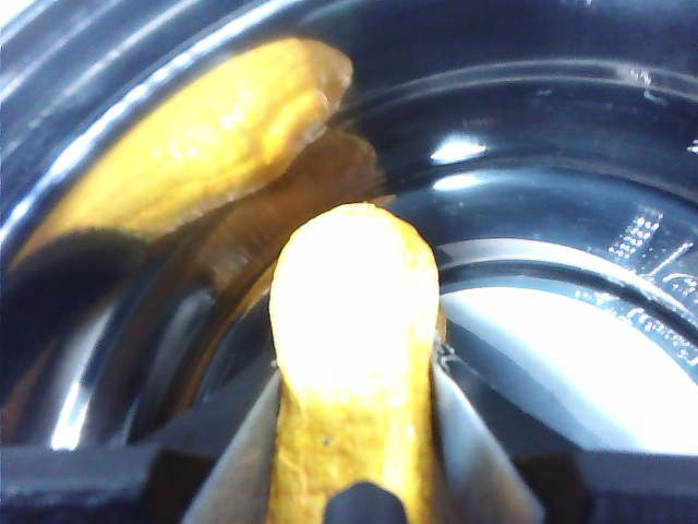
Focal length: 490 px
- Tell me the distance from the viewpoint to the surface at 449,64. Roughly is fine. Don't use digits.
- One hundred eleven millimetres
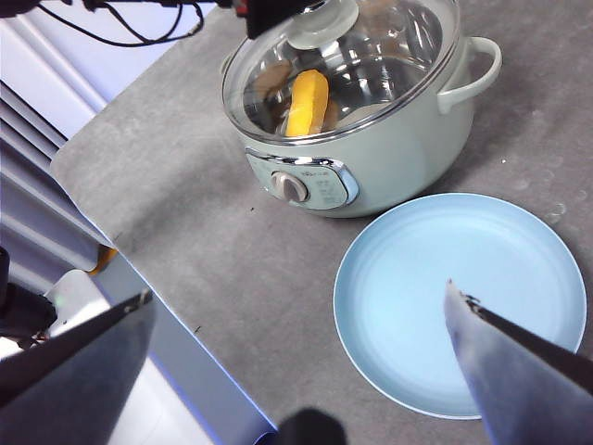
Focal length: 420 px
- Tell me the distance from the viewpoint to the steamer at 371,139. Roughly is fine. Don't use digits.
- Three hundred fifty millimetres
